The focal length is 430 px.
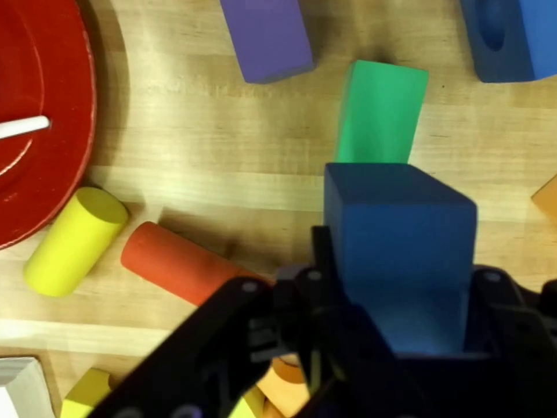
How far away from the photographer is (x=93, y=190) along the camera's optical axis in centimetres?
30.9

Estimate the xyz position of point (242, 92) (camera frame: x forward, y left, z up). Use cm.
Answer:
(29.0, 2.4, 7.9)

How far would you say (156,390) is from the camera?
0.274 ft

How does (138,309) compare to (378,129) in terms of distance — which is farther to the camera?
(138,309)

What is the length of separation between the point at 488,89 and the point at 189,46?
19.9cm

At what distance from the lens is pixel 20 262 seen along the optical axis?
0.346 metres

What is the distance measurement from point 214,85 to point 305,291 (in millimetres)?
209

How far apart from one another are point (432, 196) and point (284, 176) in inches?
7.11

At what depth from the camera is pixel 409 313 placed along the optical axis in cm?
12.7

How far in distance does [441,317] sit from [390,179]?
5.3 cm

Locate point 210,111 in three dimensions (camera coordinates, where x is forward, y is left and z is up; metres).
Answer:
(0.296, 0.047, 0.067)

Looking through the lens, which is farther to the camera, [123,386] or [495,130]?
[495,130]

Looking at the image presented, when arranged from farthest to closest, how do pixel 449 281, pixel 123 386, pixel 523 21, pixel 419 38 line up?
pixel 419 38 > pixel 523 21 > pixel 449 281 > pixel 123 386

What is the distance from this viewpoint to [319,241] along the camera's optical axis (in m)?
0.151

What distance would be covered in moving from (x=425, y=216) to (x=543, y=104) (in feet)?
0.696

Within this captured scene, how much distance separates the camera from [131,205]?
0.322 m

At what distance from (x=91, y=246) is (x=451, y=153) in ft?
0.832

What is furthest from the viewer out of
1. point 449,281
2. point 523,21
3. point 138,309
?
point 138,309

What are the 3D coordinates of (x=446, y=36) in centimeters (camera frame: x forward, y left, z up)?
(26.6, -10.7, 11.0)

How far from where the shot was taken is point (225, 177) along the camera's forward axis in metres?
0.308

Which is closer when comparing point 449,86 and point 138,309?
point 449,86

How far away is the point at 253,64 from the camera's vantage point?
211 mm

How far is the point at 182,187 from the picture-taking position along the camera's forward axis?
31.4 centimetres
